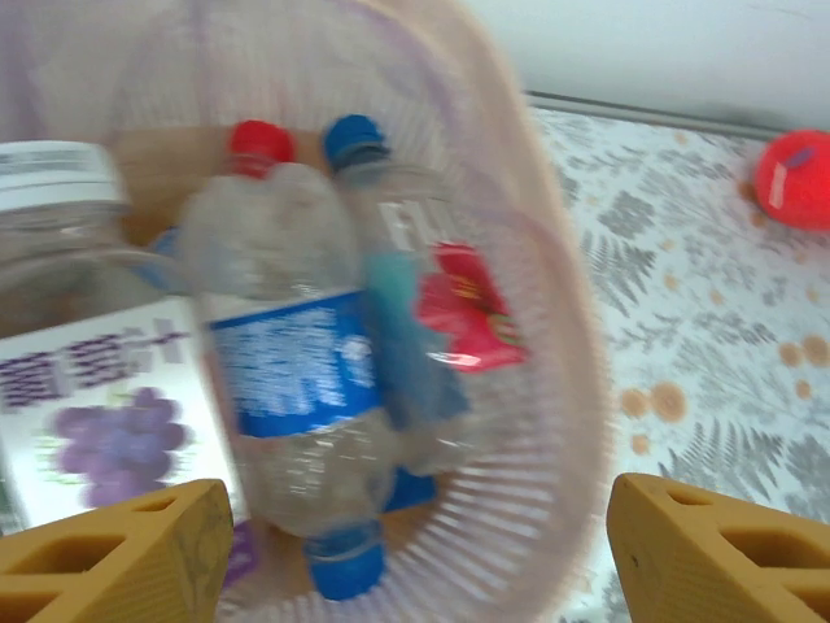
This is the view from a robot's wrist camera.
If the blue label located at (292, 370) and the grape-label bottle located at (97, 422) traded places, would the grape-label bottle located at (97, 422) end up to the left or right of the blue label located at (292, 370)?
Right
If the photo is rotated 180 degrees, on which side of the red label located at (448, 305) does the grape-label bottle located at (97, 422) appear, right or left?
Right
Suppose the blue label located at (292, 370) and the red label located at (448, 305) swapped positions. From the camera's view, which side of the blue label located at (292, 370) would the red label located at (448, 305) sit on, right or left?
Left
